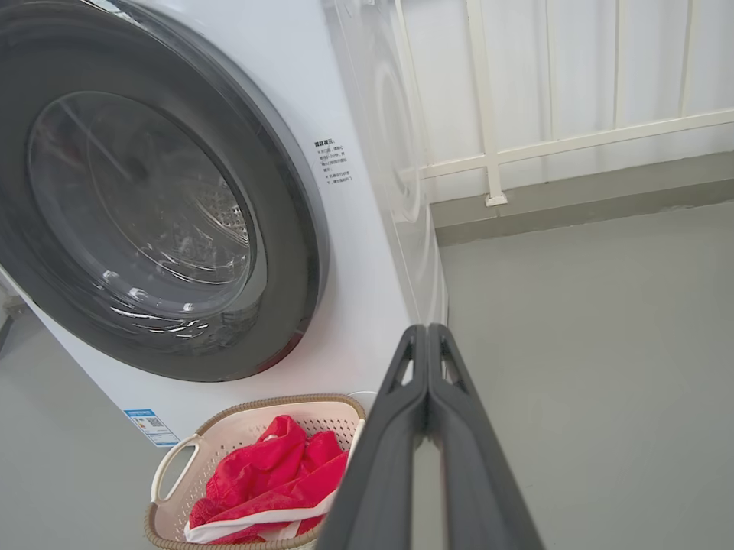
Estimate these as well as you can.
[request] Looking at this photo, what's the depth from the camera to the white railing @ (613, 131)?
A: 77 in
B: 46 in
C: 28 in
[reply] B
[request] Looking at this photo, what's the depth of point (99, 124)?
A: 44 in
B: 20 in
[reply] B
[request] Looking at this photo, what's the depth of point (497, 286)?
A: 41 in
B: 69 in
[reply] A
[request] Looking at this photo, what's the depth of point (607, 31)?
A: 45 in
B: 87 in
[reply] A
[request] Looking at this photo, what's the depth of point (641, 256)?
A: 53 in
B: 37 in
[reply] B
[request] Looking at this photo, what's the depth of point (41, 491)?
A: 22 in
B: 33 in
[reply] B
